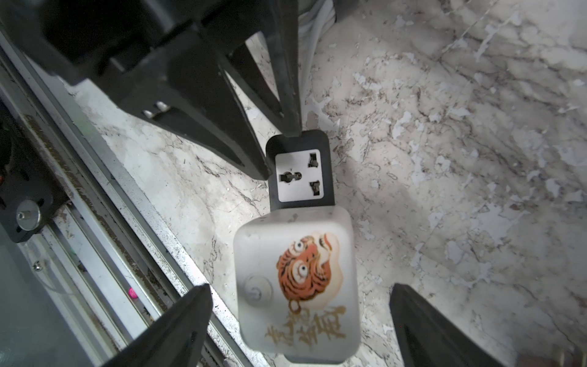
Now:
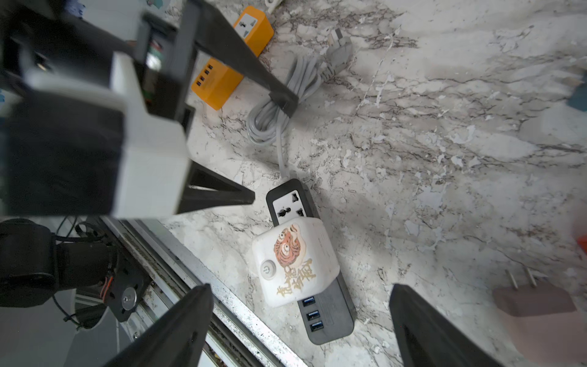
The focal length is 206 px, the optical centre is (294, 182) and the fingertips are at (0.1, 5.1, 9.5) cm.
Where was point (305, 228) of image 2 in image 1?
[348, 250]
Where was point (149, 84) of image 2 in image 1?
out of view
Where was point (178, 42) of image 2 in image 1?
out of view
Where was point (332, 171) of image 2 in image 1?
[372, 136]
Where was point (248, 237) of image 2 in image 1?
[223, 188]
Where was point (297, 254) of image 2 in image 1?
[320, 289]
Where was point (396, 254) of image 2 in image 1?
[421, 277]
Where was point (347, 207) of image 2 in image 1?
[377, 195]
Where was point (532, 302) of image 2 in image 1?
out of view
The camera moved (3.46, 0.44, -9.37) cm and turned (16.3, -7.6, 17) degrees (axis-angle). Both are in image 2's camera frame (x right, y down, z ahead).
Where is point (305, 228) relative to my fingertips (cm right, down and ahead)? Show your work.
Match in image 1: (348, 250)
Lens distortion: small
Corrected for the turn = (348, 250) rotated by (-16.3, 7.6, -17) degrees = (420, 301)
Parallax in x = 420 − 305 = 115 px
Pixels from centre = 420 − 294 = 126 px
Depth = (focal length × move right − pixels from centre × move ahead) / parallax = (206 × 3.46 − 126 × (-9.37)) / 115 = (712.76 − (-1180.62)) / 115 = 1893.38 / 115 = 16.5 cm
Right of the camera ≈ 0.9 cm
Down from the camera ≈ 3.4 cm
Offset = (right, down, depth) − fingertips = (0.9, 3.4, 16.5) − (0.1, 5.1, 9.5) = (0.8, -1.7, 7.0) cm
Between the fingers? no
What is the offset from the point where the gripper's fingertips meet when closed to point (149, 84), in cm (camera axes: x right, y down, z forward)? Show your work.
Match in image 1: out of view, so can't triangulate
Depth by eye ≈ 11.5 cm
Right of the camera ≈ -8.2 cm
Down from the camera ≈ -5.1 cm
Offset = (right, down, depth) − fingertips = (-8.2, -5.1, 11.5) − (0.1, 5.1, 9.5) = (-8.3, -10.2, 2.0) cm
Between the fingers? no
